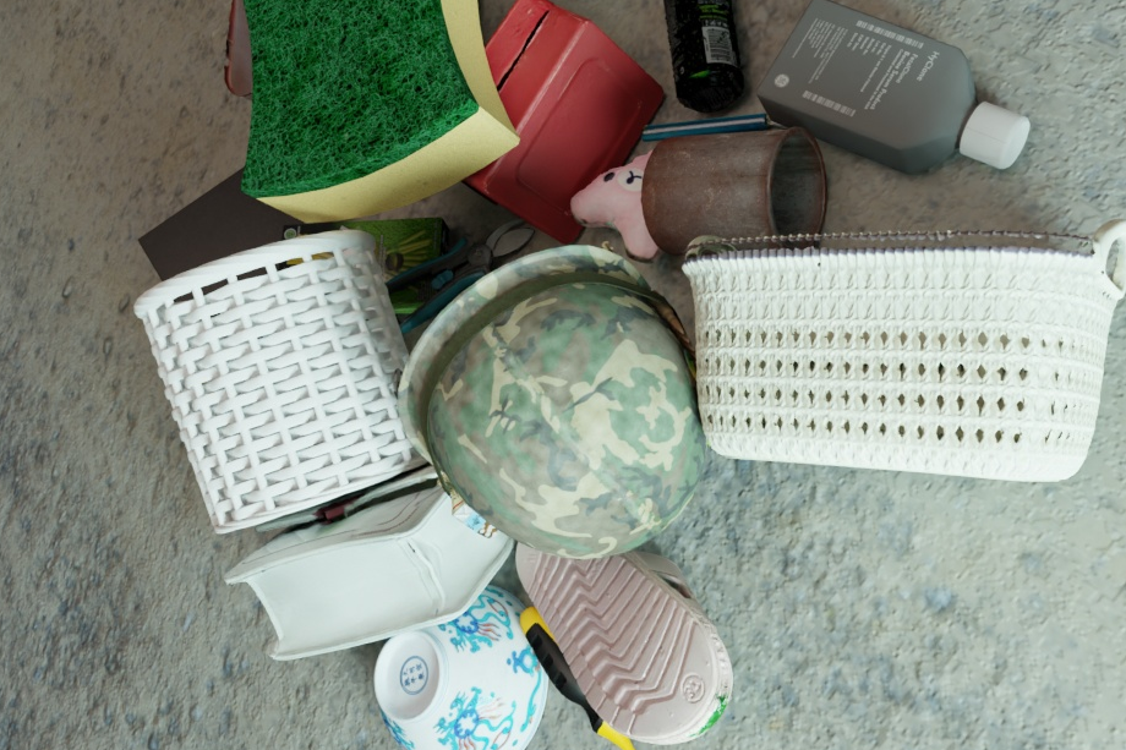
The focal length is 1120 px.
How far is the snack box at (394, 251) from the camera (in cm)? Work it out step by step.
Edges: (282, 236), (451, 236)
True span ≈ 14.9 cm
Span in pixels = 451 − 282 = 169 px
Distance from the camera = focal length × true span ÷ span in pixels = 1120 × 14.9 ÷ 169 = 98.7 cm
